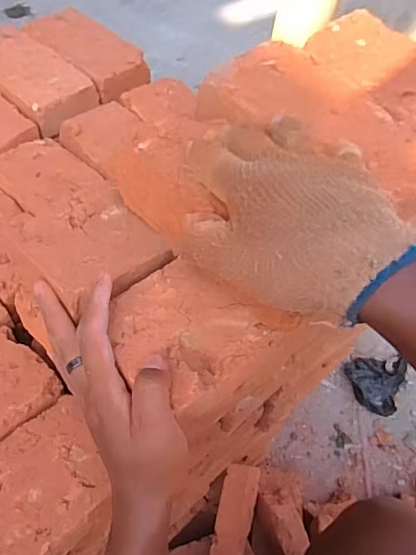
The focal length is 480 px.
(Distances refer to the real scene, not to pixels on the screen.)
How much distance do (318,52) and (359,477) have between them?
93.9cm

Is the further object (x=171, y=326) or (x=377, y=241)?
(x=171, y=326)

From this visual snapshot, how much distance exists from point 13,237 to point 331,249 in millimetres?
240

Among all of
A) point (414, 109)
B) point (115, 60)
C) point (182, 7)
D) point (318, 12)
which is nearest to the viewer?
point (414, 109)

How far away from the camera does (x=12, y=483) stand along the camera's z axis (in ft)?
1.135

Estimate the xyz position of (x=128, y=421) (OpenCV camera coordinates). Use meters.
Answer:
(-0.051, 0.092, 0.289)

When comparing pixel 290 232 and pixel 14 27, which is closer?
pixel 290 232

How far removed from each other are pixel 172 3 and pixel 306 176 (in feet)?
4.745

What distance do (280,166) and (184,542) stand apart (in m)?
0.810

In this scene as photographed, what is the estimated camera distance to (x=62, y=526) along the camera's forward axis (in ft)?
1.082

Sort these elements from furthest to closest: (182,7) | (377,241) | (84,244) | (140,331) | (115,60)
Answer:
(182,7), (115,60), (84,244), (140,331), (377,241)

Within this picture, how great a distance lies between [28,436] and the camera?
1.241 ft

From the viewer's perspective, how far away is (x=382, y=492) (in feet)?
3.548

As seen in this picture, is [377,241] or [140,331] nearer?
[377,241]

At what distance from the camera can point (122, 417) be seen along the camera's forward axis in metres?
0.290

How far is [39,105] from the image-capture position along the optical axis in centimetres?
65.4

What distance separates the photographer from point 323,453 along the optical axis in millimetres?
1129

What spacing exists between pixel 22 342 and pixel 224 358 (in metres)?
0.226

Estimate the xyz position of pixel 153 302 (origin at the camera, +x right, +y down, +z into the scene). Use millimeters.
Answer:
(-41, 21, 352)

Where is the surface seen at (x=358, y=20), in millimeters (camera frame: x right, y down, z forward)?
(136, -232, 519)

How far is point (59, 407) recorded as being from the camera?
402 millimetres

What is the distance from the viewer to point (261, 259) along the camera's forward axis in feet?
0.940

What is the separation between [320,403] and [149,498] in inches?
38.65
